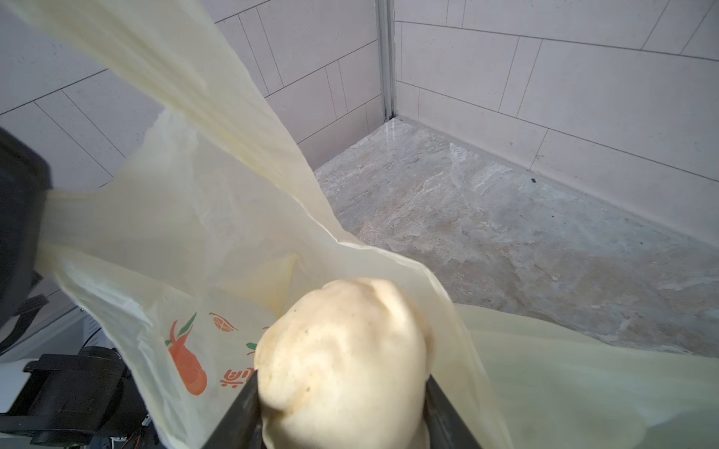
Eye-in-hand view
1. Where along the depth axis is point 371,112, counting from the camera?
72.1 centimetres.
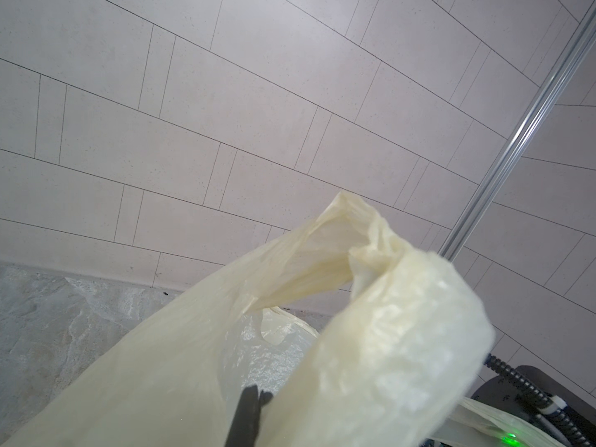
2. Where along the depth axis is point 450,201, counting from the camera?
85.7 centimetres.
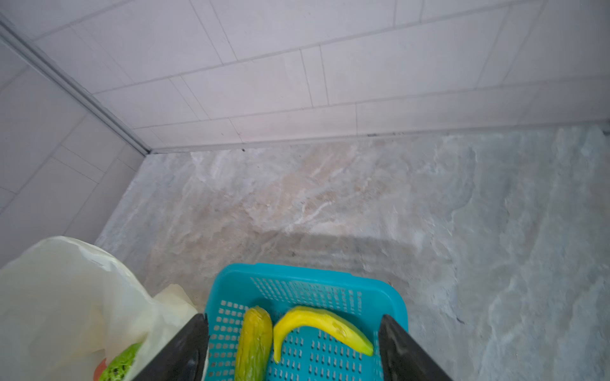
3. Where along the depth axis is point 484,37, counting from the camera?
32.2 centimetres.
